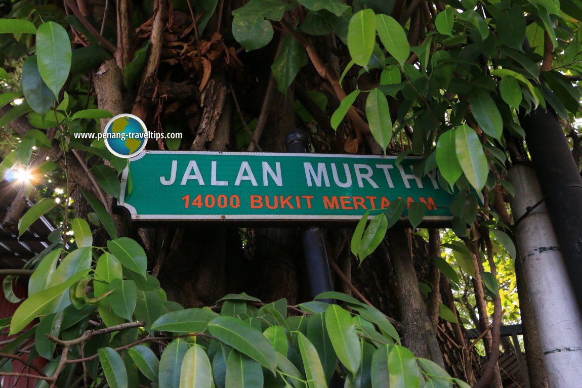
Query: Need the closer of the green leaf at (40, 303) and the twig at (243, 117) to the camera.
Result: Of the green leaf at (40, 303) and the twig at (243, 117), the camera is closer to the green leaf.
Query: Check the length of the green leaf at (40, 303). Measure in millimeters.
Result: At its longest, the green leaf at (40, 303) measures roughly 192mm.
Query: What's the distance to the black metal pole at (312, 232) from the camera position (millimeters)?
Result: The estimated depth of the black metal pole at (312, 232) from the camera is 2106mm.
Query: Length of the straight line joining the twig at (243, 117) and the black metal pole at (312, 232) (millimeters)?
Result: The twig at (243, 117) and the black metal pole at (312, 232) sit about 659mm from each other.
